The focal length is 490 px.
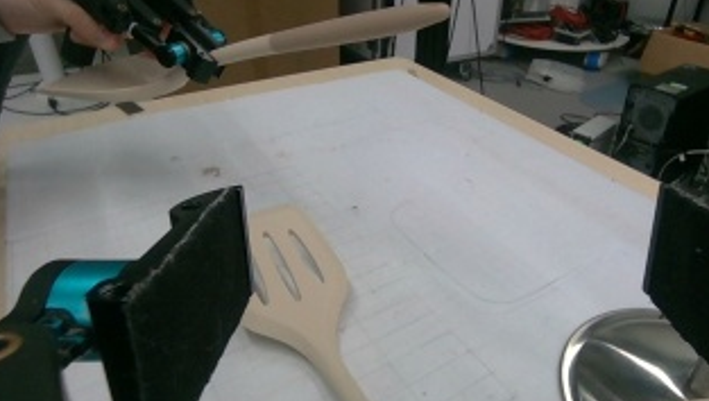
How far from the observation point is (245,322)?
0.31 meters

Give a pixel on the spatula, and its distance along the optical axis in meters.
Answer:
(334, 30), 0.302 meters

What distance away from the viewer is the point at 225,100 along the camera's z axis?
0.66 meters

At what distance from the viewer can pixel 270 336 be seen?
0.30m

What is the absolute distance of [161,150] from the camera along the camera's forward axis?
0.54 metres

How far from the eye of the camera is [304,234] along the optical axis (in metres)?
0.35

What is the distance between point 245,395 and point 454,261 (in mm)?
177

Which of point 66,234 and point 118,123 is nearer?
point 66,234

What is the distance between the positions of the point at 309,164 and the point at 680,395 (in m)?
0.37

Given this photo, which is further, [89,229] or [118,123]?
[118,123]

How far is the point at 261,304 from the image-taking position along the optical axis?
12.28 inches

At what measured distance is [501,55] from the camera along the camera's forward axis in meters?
2.81

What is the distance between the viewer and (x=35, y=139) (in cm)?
57.0

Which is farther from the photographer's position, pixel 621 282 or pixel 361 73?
pixel 361 73

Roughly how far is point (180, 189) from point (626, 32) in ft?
10.22

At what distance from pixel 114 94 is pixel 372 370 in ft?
0.91

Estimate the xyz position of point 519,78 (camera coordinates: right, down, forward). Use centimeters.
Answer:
(88.8, -65.7, 256.1)

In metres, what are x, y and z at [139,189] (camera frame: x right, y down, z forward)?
(-0.199, -0.011, 0.477)
